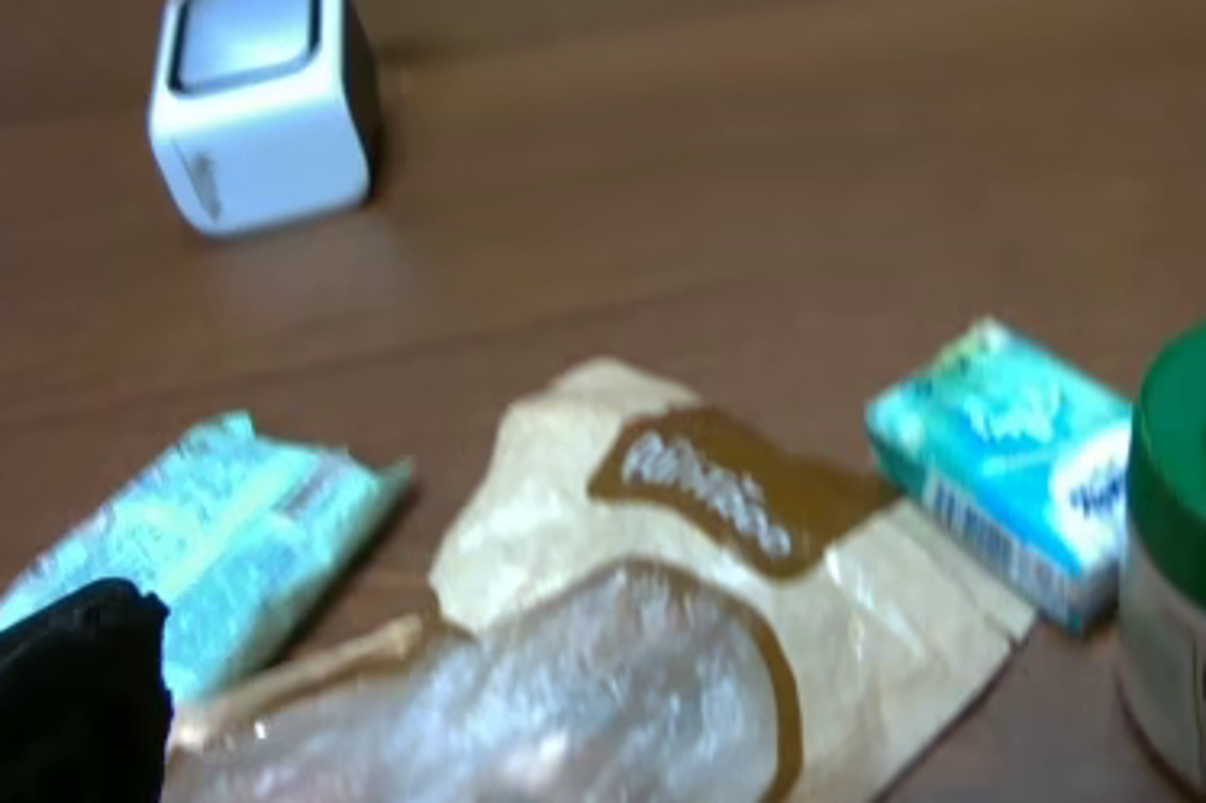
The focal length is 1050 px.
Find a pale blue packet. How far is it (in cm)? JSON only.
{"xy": [1001, 433], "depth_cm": 26.7}
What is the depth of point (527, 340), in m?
0.378
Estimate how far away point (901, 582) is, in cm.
24.8
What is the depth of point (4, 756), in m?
0.074
